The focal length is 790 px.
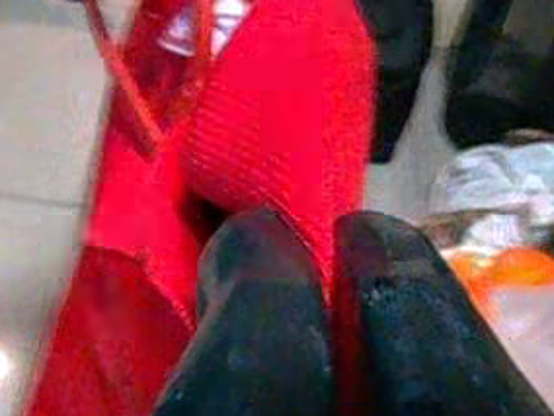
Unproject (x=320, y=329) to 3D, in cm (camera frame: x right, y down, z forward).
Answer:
(0.4, 1.1, 7.2)

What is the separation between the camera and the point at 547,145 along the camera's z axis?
3.838 feet

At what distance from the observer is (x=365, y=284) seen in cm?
7.6

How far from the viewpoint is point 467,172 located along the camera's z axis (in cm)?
120.7

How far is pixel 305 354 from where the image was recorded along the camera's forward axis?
67mm

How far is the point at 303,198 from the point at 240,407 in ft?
0.13

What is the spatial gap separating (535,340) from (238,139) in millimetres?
856

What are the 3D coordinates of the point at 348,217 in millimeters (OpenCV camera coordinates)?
(8, 1, 89)

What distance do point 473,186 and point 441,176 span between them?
7.8cm

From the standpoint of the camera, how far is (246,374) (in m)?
0.06

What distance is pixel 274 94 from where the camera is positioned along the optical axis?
0.359 ft

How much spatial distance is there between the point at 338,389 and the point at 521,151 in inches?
45.67

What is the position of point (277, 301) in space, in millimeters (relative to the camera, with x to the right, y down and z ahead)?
(0, 8, 71)

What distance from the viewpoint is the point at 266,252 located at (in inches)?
3.09

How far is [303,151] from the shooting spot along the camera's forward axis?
0.337 feet

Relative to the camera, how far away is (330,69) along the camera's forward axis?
0.12m

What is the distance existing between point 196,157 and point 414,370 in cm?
5.7
